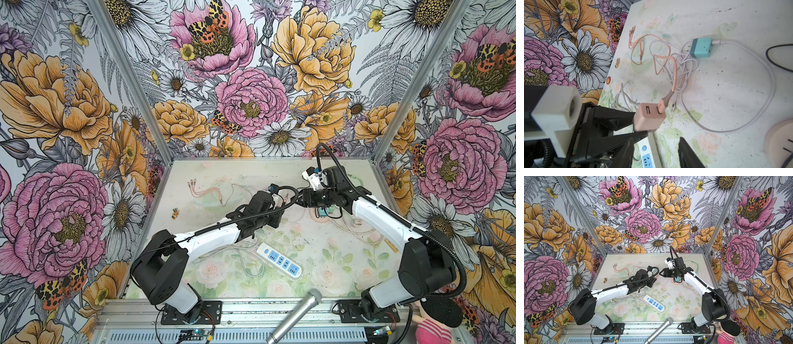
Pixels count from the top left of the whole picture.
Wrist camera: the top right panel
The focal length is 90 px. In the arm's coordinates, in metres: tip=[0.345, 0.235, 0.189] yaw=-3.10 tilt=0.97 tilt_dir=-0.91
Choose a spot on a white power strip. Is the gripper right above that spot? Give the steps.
White power strip: at (647, 154)
Where the gripper would land: (702, 127)
Error right in the picture ≈ -0.154 m
Error up in the picture ≈ -0.076 m
Picture right, in the arm's axes = (cos(yaw), sin(yaw)) = (cos(-3.10), sin(-3.10)) = (-0.999, -0.042)
Picture up, in the arm's axes = (-sin(yaw), cos(yaw)) = (0.042, -0.999)
Move = error right × picture right + error up × picture up = -0.154 × (-0.999, -0.042) + (-0.076) × (0.042, -0.999) = (0.151, 0.082) m
Goal = tip + move = (0.345, 0.235) + (0.151, 0.082) = (0.496, 0.317) m
Length of the move = √(0.151² + 0.082²) = 0.172 m
Lined up (within 0.02 m)? 0.172 ≥ 0.02, so no
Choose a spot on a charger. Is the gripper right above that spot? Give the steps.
Charger: at (649, 117)
Where the gripper would land: (702, 127)
Error right in the picture ≈ -0.025 m
Error up in the picture ≈ 0.023 m
Picture right, in the arm's axes = (cos(yaw), sin(yaw)) = (cos(-3.10), sin(-3.10)) = (-0.999, -0.042)
Picture up, in the arm's axes = (-sin(yaw), cos(yaw)) = (0.042, -0.999)
Move = error right × picture right + error up × picture up = -0.025 × (-0.999, -0.042) + 0.023 × (0.042, -0.999) = (0.026, -0.022) m
Goal = tip + move = (0.345, 0.235) + (0.026, -0.022) = (0.371, 0.213) m
Length of the move = √(0.026² + (-0.022)²) = 0.034 m
Lined up (within 0.02 m)? 0.034 ≥ 0.02, so no
